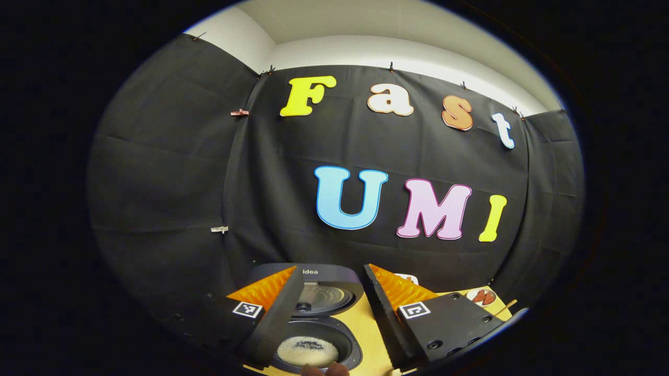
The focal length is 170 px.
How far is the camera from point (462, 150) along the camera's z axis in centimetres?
65.2

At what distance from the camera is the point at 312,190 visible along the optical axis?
0.802m

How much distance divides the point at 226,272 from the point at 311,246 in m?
0.568

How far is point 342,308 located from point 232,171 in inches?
35.43

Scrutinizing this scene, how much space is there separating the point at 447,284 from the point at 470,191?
1.968ft

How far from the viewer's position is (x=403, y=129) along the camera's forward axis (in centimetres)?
72.5

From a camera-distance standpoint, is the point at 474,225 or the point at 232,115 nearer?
the point at 474,225

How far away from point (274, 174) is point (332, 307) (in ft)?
2.339

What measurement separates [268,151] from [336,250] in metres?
0.673

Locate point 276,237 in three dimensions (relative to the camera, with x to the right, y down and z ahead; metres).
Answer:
(-0.316, 0.272, 0.798)

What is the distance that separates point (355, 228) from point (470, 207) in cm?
60.4

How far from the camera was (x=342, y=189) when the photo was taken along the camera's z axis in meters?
0.778

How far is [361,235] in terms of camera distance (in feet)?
2.497

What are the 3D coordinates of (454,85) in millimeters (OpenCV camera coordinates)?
(723, -750, 646)

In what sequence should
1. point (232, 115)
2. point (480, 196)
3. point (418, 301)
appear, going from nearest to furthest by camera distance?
point (418, 301), point (480, 196), point (232, 115)

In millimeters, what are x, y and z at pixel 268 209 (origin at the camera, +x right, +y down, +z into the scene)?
(-357, 104, 807)

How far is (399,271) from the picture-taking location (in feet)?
2.373

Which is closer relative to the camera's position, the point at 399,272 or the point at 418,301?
the point at 418,301

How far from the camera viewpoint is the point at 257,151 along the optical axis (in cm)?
82.3

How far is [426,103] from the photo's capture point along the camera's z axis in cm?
69.9

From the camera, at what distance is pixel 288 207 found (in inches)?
31.57

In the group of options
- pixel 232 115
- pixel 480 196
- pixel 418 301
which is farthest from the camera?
pixel 232 115

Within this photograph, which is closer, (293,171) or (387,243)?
(387,243)
